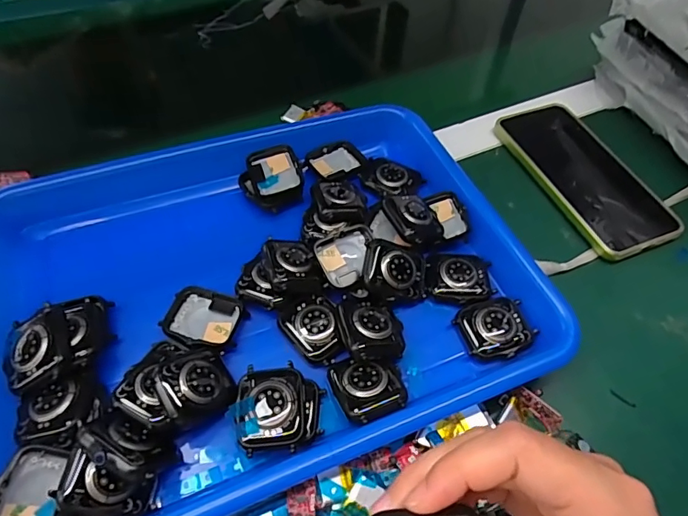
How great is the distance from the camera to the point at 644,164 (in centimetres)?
43.1

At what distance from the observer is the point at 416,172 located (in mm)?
373

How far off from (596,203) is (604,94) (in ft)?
0.353

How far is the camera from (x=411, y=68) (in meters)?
1.929

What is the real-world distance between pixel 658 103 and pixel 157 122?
939mm

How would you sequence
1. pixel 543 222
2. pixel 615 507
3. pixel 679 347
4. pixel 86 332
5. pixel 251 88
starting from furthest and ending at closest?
1. pixel 251 88
2. pixel 543 222
3. pixel 679 347
4. pixel 86 332
5. pixel 615 507

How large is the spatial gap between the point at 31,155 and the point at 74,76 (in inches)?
7.01

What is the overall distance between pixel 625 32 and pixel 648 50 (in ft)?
0.097

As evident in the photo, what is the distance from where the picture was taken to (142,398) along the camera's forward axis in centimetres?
24.3

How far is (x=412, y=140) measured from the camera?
0.385m

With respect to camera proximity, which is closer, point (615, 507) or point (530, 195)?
point (615, 507)

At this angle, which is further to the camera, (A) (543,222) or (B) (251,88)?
(B) (251,88)

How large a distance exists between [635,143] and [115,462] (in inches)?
18.81

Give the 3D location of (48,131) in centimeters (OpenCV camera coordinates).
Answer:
(-58.0, -24.9, 93.7)

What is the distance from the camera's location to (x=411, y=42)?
6.136 feet

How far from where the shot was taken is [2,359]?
257 mm

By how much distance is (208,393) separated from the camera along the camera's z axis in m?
0.250

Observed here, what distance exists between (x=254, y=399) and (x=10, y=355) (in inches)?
5.40

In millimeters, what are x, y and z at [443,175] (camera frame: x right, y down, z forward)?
(76, -63, 364)

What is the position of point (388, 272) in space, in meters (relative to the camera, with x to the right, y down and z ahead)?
(0.028, 0.009, 0.298)

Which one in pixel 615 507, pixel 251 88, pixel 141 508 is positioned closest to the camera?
pixel 615 507

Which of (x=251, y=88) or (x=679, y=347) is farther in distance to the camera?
(x=251, y=88)

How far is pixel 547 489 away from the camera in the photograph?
155 millimetres
